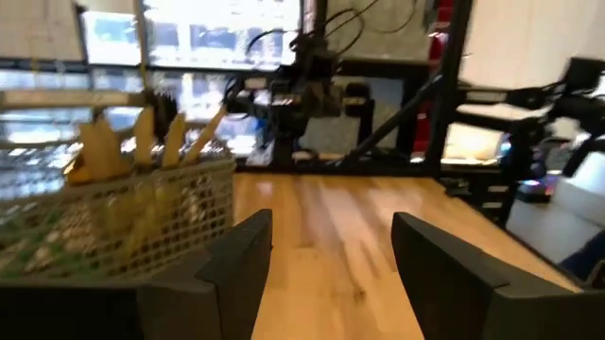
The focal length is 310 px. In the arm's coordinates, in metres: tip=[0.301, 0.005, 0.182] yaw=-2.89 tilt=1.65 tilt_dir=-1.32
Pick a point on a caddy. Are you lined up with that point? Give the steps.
Caddy: at (118, 221)
Spot straight below the gripper: below the picture
Gap right in the picture: about -0.189 m
Gap up in the picture: about 0.172 m
Picture right, in the arm's axes = (cos(yaw), sin(yaw)) = (cos(-2.89), sin(-2.89)) = (-0.969, -0.249)
Picture up, in the arm's axes = (-sin(yaw), cos(yaw)) = (0.249, -0.969)
Move = gap right * picture right + gap up * picture up = -0.189 * (-0.969, -0.249) + 0.172 * (0.249, -0.969) = (0.226, -0.120) m
Goal = tip + move = (0.301, 0.005) + (0.226, -0.120) = (0.527, -0.115) m
Length of the move = sqrt(0.226^2 + (-0.120)^2) = 0.256 m
Lined up (within 0.02 m)? 0.256 >= 0.02, so no
